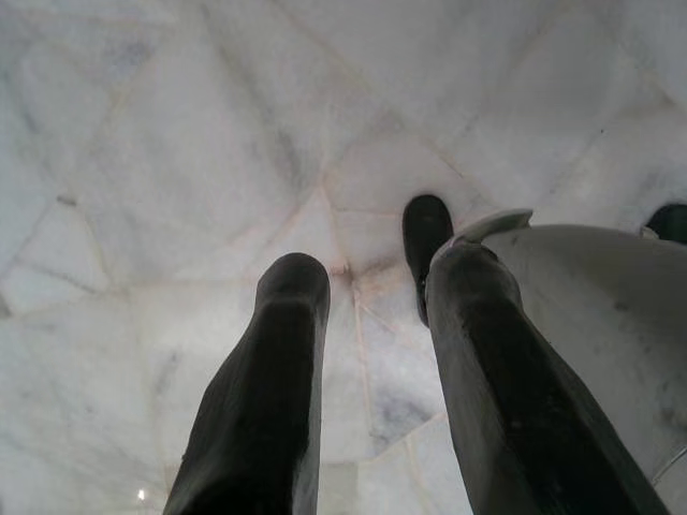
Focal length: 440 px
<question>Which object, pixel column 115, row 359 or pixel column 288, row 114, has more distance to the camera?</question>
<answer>pixel column 115, row 359</answer>
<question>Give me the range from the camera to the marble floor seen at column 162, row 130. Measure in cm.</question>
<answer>62.3 cm</answer>
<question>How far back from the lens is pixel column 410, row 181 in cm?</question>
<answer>59.6 cm</answer>
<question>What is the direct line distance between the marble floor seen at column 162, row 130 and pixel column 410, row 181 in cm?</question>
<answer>36.2 cm</answer>
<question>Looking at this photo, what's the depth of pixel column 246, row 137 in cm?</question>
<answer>61.1 cm</answer>
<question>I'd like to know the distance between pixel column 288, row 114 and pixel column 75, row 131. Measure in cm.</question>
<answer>32.4 cm</answer>
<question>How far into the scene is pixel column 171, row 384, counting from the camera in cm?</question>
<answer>70.0 cm</answer>
